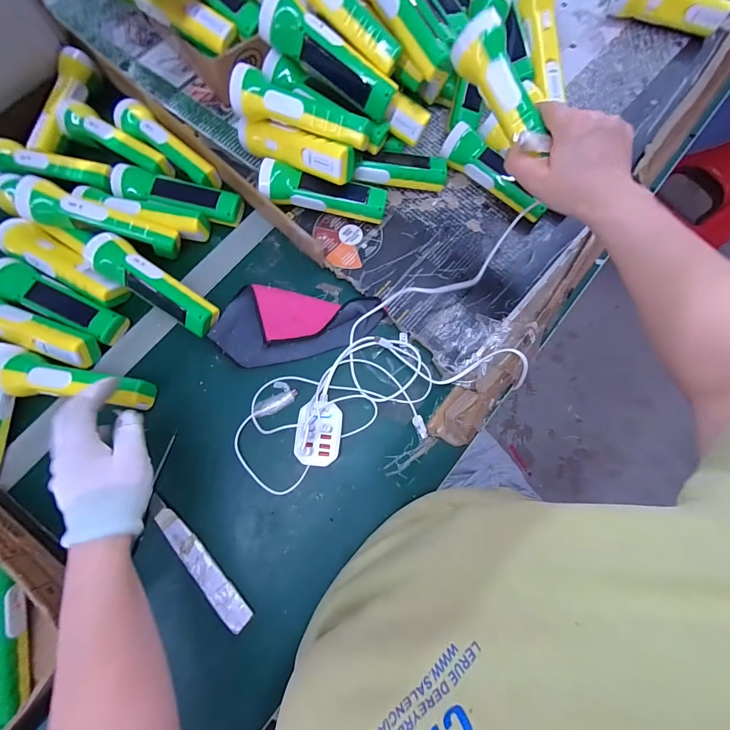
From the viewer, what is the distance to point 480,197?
1.621 ft

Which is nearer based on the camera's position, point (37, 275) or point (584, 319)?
point (37, 275)

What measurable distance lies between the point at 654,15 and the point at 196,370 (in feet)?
2.961

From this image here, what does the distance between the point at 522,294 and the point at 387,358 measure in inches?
7.97

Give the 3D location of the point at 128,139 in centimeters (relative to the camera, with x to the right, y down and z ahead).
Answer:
(-33.8, -32.3, 48.3)

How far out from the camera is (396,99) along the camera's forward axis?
0.435 meters

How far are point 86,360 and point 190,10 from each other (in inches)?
18.82

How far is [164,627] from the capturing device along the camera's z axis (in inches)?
14.86

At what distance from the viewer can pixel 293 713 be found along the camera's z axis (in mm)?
239

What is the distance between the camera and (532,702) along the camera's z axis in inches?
6.58

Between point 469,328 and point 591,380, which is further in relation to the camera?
point 591,380

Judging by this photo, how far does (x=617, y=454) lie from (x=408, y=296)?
1.140 meters

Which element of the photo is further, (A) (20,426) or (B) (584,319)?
(B) (584,319)

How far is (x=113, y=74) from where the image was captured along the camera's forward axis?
0.529 metres

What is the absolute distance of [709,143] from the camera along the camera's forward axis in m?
0.790

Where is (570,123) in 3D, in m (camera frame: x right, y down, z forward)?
(0.190, -0.223, 0.313)

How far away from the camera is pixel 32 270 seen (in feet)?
1.457

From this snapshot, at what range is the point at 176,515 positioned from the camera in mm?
395

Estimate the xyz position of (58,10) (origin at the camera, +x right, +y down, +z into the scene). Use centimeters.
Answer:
(-52.3, -60.4, 57.7)

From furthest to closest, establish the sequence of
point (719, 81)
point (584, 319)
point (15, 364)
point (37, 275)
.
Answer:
point (584, 319) > point (719, 81) > point (37, 275) > point (15, 364)

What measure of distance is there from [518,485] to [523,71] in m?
0.596

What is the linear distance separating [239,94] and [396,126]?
197mm

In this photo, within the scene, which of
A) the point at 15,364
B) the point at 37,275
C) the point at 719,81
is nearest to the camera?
the point at 15,364
